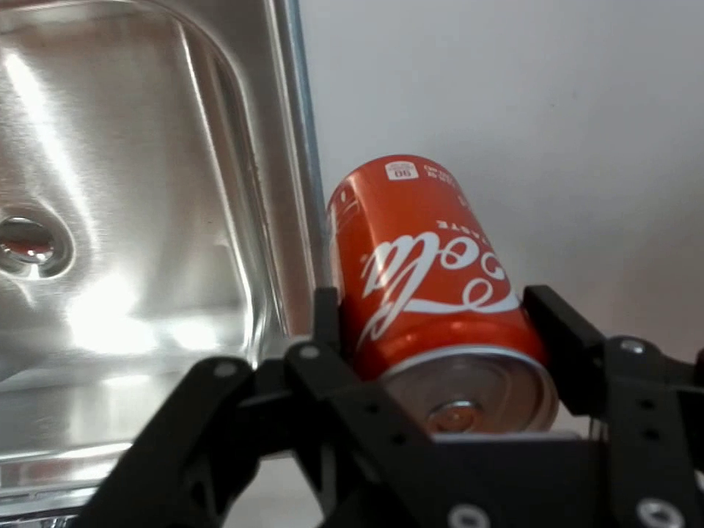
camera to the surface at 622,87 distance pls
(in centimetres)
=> 27 cm.
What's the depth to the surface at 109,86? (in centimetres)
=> 35 cm.
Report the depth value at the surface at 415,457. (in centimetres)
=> 8 cm.
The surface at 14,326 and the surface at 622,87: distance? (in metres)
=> 0.49 m.
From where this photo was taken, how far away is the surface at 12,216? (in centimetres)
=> 40 cm.
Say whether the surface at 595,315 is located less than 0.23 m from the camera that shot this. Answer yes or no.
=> No.
